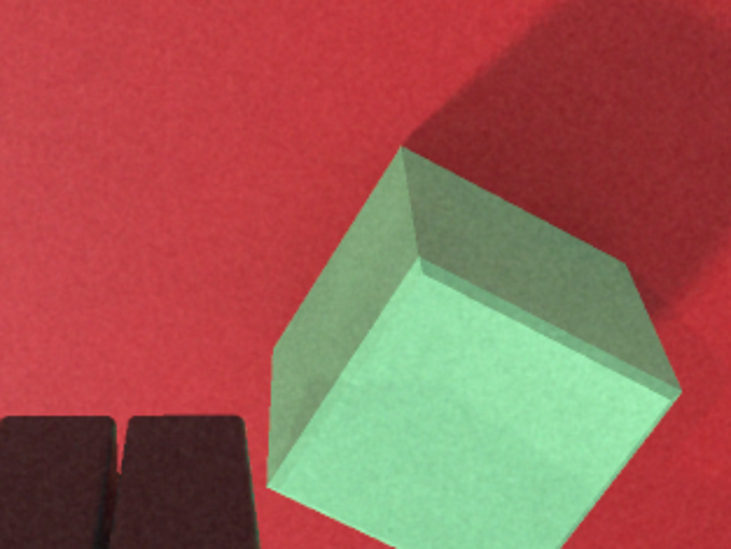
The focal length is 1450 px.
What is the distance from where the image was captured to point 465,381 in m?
0.159

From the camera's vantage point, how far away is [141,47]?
0.175m

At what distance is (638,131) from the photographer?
18.2 cm

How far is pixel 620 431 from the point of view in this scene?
16.2cm

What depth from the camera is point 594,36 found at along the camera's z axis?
0.177 metres
